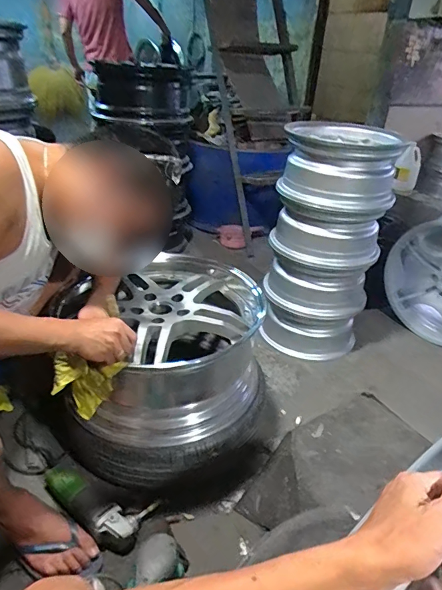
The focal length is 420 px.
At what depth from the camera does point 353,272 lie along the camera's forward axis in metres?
1.376

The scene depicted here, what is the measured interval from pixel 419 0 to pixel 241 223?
1525mm

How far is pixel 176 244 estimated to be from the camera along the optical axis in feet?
6.785

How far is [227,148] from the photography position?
7.334ft

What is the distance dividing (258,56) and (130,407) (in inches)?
77.57

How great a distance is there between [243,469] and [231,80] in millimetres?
1887

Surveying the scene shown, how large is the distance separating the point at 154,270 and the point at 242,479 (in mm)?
575

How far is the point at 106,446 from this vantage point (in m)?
0.919

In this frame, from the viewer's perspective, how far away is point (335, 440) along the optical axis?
44.99 inches

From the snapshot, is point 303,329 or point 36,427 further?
point 303,329

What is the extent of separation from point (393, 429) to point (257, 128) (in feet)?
5.567

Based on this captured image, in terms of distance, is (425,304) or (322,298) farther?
(425,304)

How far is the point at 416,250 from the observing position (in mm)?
1578

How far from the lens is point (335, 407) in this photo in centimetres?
123.6

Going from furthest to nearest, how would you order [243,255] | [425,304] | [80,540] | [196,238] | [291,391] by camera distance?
[196,238] → [243,255] → [425,304] → [291,391] → [80,540]

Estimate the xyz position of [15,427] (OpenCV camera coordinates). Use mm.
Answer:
(-556, 358, 1143)

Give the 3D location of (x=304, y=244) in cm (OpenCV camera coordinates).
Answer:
(27.2, -16.4, 137.5)

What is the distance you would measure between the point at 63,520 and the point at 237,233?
5.243 ft

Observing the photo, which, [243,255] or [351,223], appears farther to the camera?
[243,255]

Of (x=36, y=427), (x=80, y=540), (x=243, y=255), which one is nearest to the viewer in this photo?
(x=80, y=540)

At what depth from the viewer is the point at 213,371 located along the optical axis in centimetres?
87.2

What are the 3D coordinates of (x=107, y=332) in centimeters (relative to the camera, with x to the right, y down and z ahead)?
(-19.9, 6.6, 73.9)

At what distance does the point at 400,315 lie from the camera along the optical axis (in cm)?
163.8
